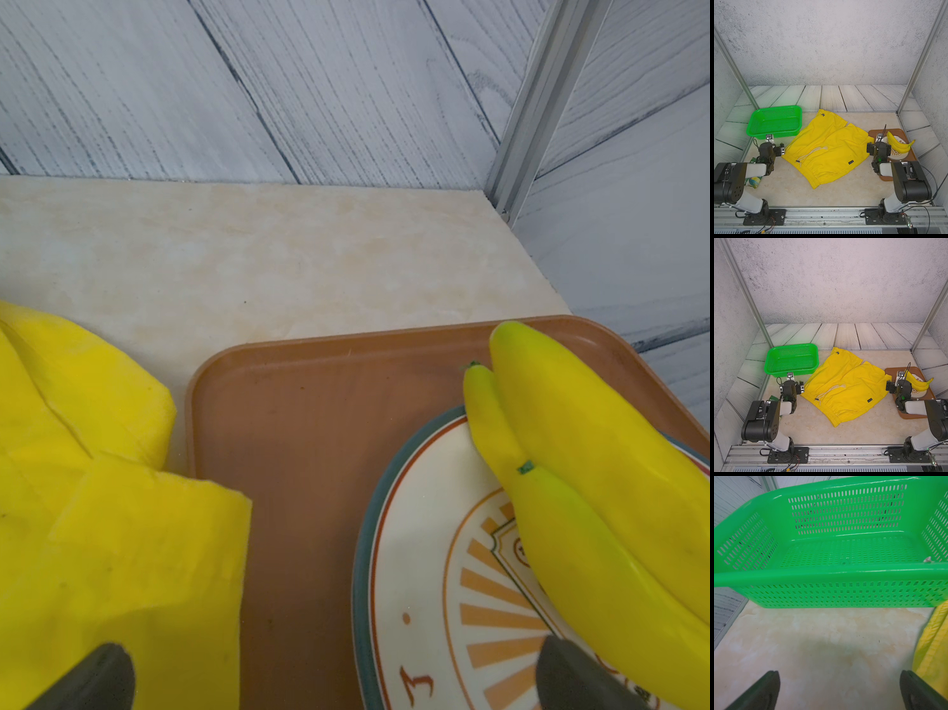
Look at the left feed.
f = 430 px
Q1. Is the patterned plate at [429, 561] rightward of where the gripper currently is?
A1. Yes

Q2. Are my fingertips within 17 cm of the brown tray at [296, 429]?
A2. Yes

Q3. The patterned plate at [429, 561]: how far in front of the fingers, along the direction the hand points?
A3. Around 5.9 cm to go.

